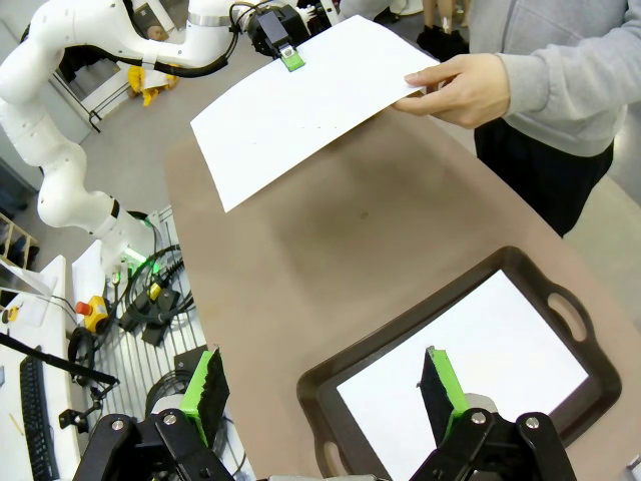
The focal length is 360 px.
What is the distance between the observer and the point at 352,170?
2.297 feet

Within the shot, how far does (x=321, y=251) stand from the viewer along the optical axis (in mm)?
631

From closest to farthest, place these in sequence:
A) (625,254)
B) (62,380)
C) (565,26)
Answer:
(565,26) → (62,380) → (625,254)

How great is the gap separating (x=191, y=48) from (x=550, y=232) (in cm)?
70.1

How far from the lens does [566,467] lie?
6.3 cm

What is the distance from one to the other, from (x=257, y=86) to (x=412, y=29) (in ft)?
8.958

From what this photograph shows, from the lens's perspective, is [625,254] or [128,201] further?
[128,201]

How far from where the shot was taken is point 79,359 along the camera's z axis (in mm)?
857

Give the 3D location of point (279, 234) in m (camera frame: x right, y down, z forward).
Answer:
(-0.077, -0.029, 0.677)

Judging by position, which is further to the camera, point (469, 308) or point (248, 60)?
point (248, 60)

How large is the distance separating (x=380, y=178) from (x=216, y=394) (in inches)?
23.42

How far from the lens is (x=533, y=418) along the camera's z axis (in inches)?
3.28

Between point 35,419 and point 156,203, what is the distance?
1.848 meters

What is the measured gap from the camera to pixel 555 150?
0.588 metres

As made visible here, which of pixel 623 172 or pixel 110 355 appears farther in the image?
pixel 623 172

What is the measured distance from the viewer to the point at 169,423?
0.088 m

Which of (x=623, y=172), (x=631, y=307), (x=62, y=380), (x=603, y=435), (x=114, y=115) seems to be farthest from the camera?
(x=114, y=115)

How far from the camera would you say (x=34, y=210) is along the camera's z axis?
3.250 m

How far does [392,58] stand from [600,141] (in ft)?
1.405

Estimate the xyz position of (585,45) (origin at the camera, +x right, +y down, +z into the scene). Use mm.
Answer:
(347, -269, 325)

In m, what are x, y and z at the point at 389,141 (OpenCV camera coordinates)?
(0.139, -0.221, 0.709)

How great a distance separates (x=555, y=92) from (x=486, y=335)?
0.338 m

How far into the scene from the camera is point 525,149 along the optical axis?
64.8 cm
